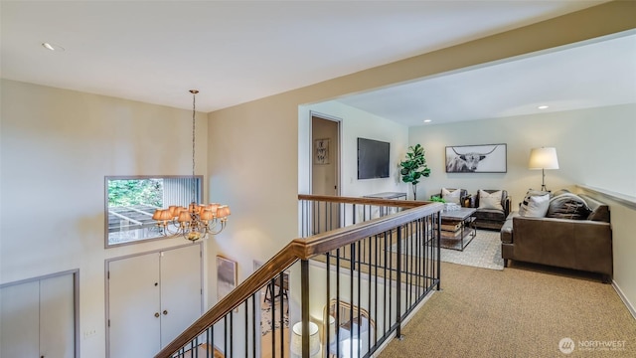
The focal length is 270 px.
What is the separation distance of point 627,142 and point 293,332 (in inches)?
274

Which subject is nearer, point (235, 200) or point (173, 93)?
point (173, 93)

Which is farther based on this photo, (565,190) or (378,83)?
(565,190)

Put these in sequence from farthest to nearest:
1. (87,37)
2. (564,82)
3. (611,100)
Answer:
(611,100) → (564,82) → (87,37)

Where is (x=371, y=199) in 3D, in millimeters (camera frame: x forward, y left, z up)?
(3348, -659, -253)

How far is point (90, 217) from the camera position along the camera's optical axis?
400 centimetres

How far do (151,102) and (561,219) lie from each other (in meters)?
6.23

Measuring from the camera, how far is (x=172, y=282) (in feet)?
15.9

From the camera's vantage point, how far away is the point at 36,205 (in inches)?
139

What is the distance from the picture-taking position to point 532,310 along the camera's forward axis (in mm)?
2430

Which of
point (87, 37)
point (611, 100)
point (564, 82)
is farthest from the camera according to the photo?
point (611, 100)

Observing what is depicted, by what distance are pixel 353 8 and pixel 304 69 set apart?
1208 mm

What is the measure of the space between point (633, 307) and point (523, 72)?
2734 millimetres

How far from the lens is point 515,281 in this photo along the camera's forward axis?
309 cm

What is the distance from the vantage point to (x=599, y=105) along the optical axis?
5.28 metres

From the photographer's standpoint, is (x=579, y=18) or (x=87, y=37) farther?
(x=87, y=37)

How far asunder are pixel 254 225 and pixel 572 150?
6.58 metres

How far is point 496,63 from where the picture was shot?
93.4 inches

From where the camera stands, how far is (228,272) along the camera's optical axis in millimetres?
4902

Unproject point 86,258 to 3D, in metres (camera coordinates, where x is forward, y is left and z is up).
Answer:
(3.97, 3.40, -1.16)

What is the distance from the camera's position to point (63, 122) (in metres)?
3.76

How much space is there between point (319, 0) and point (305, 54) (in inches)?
33.7

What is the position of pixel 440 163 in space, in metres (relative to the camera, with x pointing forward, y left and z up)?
(7.17, -3.26, 0.41)
